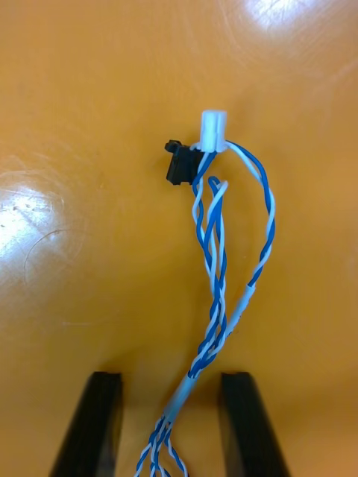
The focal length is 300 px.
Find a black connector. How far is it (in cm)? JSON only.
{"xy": [183, 165], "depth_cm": 7.4}
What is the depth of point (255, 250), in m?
0.087
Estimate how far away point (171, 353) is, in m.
0.098
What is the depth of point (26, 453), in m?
0.115
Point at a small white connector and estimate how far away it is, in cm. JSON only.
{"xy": [212, 127], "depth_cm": 6.9}
